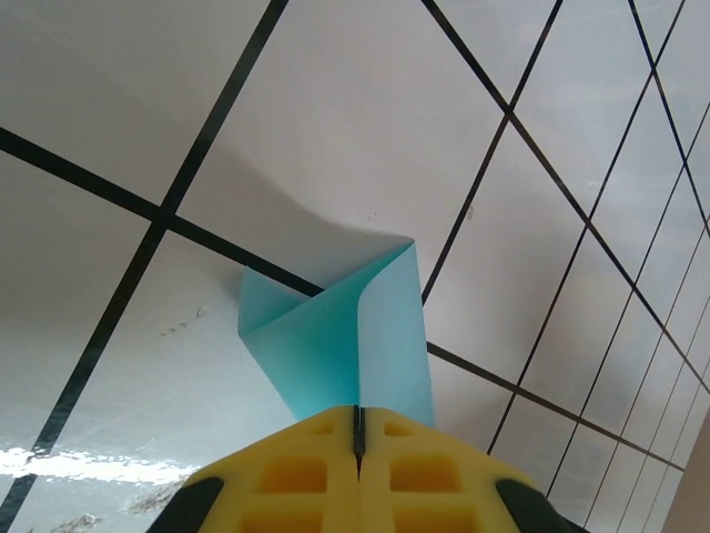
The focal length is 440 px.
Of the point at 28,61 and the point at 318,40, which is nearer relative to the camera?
the point at 28,61

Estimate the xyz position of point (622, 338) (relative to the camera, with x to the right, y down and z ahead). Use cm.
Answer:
(19.5, 5.0, 31.4)

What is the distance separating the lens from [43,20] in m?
0.085

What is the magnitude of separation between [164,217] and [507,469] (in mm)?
91

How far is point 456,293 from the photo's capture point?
0.183 m

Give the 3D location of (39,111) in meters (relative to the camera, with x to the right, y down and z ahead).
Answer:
(-0.063, -0.032, 0.087)

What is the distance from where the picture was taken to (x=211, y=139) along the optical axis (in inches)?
4.29

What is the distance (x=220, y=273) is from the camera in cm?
11.8

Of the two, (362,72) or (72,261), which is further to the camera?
(362,72)

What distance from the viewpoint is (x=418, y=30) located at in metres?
0.141

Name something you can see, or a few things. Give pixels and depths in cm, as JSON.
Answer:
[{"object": "tiled table", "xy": [333, 111], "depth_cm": 12.8}]

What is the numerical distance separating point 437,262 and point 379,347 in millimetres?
42

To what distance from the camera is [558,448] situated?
0.286 meters

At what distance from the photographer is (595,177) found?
0.235 meters

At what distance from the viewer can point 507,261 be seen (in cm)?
20.1

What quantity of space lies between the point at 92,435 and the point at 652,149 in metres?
0.326

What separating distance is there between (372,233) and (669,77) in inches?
9.66

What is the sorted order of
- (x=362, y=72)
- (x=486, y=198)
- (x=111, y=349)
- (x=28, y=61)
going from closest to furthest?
(x=28, y=61) < (x=111, y=349) < (x=362, y=72) < (x=486, y=198)
